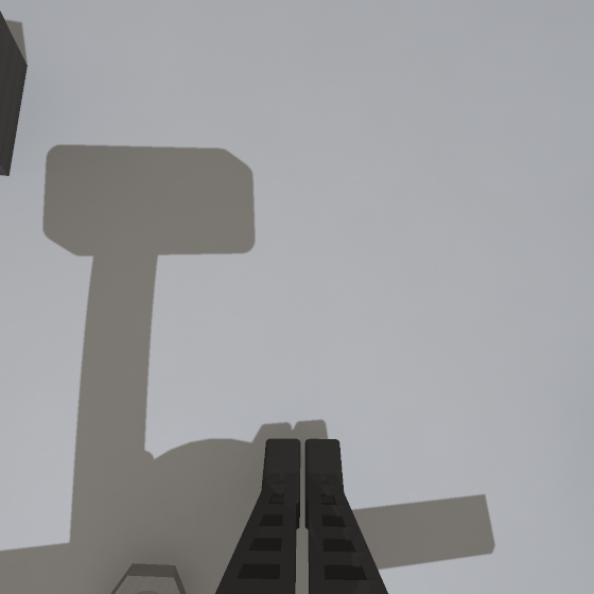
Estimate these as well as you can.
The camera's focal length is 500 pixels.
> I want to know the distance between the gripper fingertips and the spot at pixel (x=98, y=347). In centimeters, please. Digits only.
5.4
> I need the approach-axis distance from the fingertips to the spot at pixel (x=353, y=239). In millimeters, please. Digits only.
42
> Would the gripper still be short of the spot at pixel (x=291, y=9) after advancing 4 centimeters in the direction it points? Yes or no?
yes
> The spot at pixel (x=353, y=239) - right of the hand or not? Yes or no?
yes
